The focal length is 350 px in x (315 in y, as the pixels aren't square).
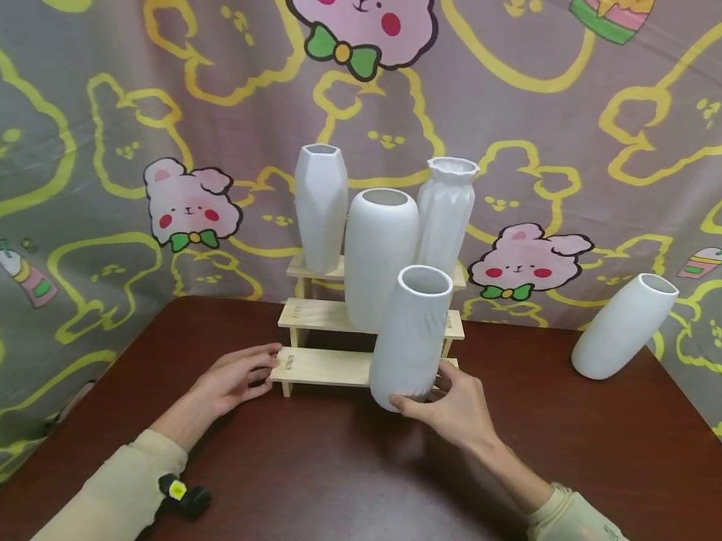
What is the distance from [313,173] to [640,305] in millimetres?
527

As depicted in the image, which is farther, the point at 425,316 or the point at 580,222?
the point at 580,222

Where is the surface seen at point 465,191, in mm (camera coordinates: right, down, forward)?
(141, -118, 468)

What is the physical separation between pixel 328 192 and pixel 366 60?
200 millimetres

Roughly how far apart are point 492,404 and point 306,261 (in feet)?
1.300

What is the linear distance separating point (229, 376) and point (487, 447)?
34.6 centimetres

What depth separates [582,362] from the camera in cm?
60.6

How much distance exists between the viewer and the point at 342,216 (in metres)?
0.518

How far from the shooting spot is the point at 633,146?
44.9 centimetres

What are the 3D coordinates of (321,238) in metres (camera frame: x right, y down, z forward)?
(-0.059, -0.053, 0.536)

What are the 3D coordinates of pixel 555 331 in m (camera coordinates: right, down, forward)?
(0.424, 0.149, 0.741)

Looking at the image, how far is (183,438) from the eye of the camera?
45.0cm

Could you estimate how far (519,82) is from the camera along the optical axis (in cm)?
43.2

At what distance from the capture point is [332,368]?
0.577m

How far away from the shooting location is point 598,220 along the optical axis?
526 mm

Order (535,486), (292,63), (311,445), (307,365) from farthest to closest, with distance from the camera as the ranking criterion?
(307,365), (311,445), (292,63), (535,486)

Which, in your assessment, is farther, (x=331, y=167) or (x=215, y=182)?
(x=215, y=182)

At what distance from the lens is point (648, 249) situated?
0.547 metres

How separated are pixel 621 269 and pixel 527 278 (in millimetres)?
154

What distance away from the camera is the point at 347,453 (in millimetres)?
506

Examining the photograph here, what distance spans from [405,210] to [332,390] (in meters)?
0.367

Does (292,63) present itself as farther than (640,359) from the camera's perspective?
No

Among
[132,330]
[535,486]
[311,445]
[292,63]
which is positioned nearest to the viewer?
[535,486]
